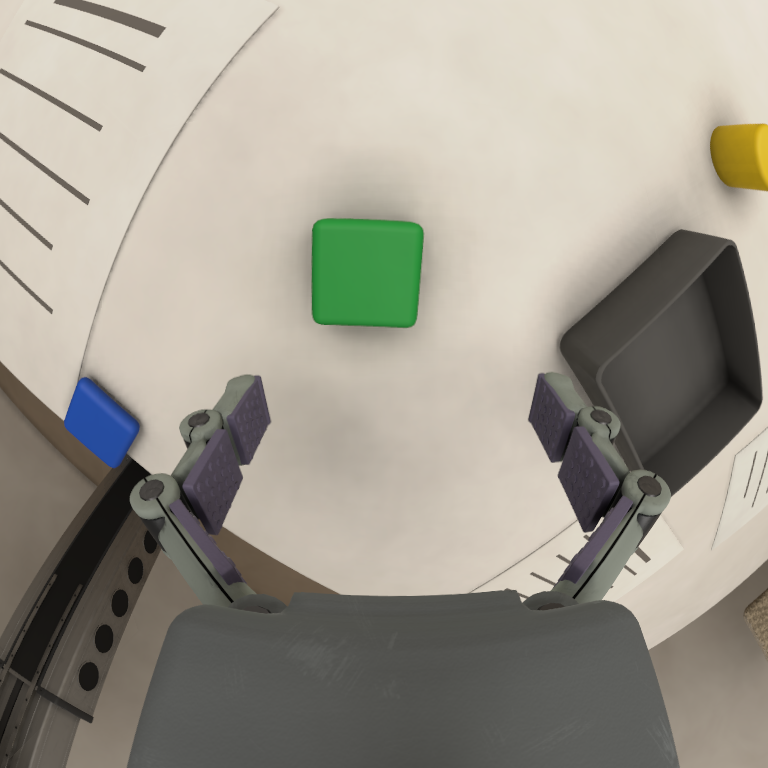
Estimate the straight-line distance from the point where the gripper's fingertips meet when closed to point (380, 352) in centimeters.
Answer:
7.4

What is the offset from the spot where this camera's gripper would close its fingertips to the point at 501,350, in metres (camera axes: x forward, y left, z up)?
(0.071, -0.064, 0.025)

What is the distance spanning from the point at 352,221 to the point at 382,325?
50mm

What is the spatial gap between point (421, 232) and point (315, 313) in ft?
0.198

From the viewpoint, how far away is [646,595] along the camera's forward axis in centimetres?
39.3

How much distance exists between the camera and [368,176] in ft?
0.544

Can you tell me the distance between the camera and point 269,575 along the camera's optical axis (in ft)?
4.853

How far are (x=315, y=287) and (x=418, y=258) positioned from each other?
4.8 cm

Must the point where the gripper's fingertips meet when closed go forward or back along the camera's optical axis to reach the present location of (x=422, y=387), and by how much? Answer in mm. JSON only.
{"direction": "forward", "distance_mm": 81}

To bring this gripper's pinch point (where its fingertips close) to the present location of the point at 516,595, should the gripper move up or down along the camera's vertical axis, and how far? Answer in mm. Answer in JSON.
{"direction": "down", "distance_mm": 30}

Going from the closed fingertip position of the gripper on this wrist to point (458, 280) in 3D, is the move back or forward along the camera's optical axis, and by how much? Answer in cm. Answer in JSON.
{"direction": "forward", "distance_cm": 5.2}

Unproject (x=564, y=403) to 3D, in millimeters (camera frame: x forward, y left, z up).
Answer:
(113, -61, -7)

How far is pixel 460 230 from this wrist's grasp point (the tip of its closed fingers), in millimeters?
101

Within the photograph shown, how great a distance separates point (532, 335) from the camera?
8.14 inches

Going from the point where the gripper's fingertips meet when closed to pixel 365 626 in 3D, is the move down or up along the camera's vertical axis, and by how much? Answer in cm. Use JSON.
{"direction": "down", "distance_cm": 3.0}

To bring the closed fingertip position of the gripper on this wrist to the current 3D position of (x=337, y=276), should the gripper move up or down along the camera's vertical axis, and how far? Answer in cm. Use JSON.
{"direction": "up", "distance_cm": 5.3}

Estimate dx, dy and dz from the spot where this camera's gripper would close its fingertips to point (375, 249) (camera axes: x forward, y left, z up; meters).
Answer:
(0.011, 0.010, 0.063)

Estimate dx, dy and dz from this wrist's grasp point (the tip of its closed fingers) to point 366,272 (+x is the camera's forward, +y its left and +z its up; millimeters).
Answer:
(15, 14, 54)

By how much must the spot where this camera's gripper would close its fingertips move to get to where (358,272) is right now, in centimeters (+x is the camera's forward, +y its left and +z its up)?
(1.5, 1.7, 5.4)

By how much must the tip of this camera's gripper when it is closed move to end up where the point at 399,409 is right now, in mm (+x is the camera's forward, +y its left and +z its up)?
(88, -4, -11)
